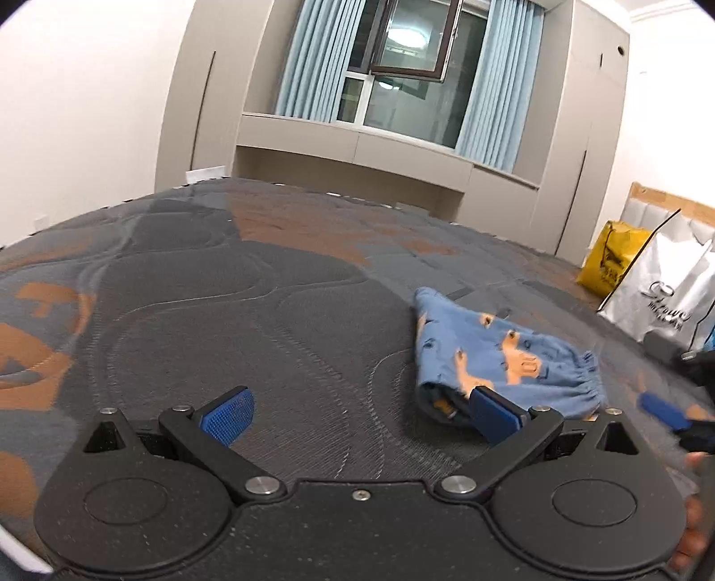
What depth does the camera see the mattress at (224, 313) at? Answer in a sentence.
In this image, the depth of the mattress at (224, 313) is roughly 34.9 centimeters.
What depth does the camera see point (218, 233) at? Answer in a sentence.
In this image, the depth of point (218, 233) is roughly 58.5 centimeters.
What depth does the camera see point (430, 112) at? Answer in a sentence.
In this image, the depth of point (430, 112) is roughly 237.6 centimeters.
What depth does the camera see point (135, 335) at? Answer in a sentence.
In this image, the depth of point (135, 335) is roughly 26.9 centimeters.
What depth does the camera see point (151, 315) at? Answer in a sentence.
In this image, the depth of point (151, 315) is roughly 30.7 centimeters.
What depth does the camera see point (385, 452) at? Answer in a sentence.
In this image, the depth of point (385, 452) is roughly 23.0 centimeters.
